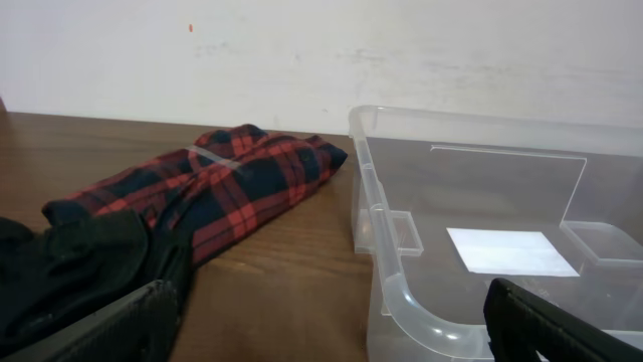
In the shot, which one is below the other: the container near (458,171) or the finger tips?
the finger tips
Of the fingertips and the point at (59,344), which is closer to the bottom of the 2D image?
the point at (59,344)
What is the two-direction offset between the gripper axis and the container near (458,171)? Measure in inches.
6.3 in to the right / 3.5 in down
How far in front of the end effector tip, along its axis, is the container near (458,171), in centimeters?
about 28.3 cm
